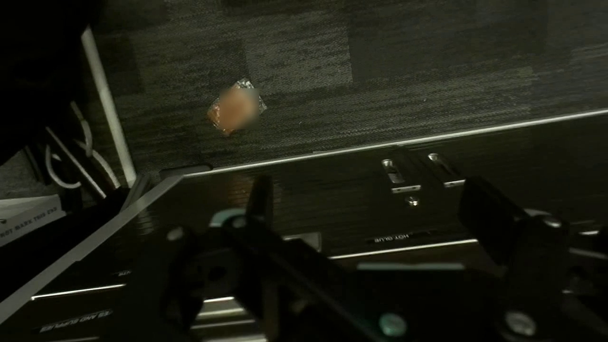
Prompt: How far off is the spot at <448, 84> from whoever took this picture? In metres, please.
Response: 1.123 m

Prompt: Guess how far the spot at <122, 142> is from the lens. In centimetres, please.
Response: 121.7 cm

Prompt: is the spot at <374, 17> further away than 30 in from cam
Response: yep

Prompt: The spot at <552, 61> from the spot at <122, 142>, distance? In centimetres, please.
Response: 143.7 cm

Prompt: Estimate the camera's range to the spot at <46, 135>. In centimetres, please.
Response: 118.8 cm

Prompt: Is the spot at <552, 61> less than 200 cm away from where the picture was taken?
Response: yep

